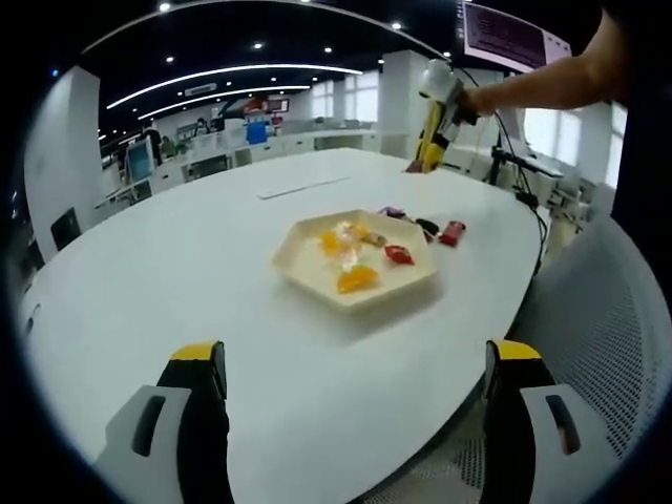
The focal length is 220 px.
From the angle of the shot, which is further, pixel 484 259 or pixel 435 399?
pixel 484 259

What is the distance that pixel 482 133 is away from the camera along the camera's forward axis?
300.6 cm

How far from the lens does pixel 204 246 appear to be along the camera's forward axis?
1.169 feet

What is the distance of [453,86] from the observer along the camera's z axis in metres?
0.27

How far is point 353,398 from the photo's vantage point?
0.16 m

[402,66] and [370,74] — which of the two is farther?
[370,74]

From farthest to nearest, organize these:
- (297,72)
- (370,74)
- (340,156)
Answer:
1. (297,72)
2. (370,74)
3. (340,156)

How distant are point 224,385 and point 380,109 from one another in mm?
5028

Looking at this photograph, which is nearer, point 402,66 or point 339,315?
point 339,315

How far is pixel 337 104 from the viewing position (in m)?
5.26

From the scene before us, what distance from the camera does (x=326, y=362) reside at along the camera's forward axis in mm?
188

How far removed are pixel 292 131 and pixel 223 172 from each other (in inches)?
127.54

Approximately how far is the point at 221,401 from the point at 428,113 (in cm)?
47.9

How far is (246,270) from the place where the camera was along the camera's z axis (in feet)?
0.99

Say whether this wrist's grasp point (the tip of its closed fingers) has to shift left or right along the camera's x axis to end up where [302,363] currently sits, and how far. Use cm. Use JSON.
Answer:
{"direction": "left", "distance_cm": 4.1}

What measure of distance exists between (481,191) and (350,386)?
0.73m

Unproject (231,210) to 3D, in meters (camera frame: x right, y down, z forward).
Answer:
(-0.294, -0.102, 0.494)

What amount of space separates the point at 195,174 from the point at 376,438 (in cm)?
355.3

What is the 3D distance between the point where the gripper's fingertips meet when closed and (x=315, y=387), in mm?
84

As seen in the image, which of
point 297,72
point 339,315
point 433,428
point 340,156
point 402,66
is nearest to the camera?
point 433,428

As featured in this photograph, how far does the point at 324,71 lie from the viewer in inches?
185.27

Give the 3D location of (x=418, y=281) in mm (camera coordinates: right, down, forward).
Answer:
(82, 36, 254)

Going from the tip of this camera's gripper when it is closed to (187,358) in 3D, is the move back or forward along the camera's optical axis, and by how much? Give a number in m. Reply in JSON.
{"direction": "back", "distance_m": 0.052}

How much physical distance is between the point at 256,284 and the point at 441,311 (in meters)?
0.24

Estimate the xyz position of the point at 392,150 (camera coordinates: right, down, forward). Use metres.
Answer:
(0.780, -1.826, 3.692)

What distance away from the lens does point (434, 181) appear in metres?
0.71

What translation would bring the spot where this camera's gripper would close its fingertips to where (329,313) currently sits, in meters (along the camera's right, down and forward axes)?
(-0.020, 0.018, 0.116)
